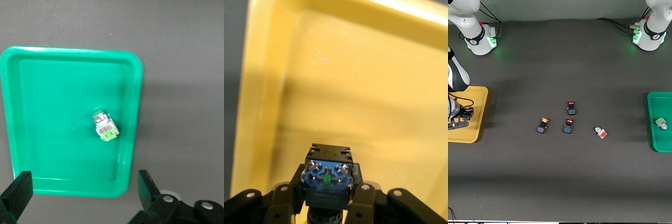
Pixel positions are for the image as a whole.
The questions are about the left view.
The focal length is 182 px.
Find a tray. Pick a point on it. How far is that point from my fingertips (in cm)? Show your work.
Where the fingertips would meet: pixel (85, 182), depth ~ 16.4 cm
Tray: pixel (17, 116), depth ~ 37.4 cm
Ahead = object depth - fingertip depth = 37.4 - 16.4 = 21.0 cm
Right of the fingertips ~ -15.6 cm
Down from the fingertips ~ -5.6 cm
Straight-line distance = sqrt(ahead**2 + right**2 + down**2) = sqrt(21.0**2 + (-15.6)**2 + (-5.6)**2) = 26.8 cm
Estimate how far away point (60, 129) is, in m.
0.400
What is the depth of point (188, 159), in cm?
42.4
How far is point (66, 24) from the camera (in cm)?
33.0
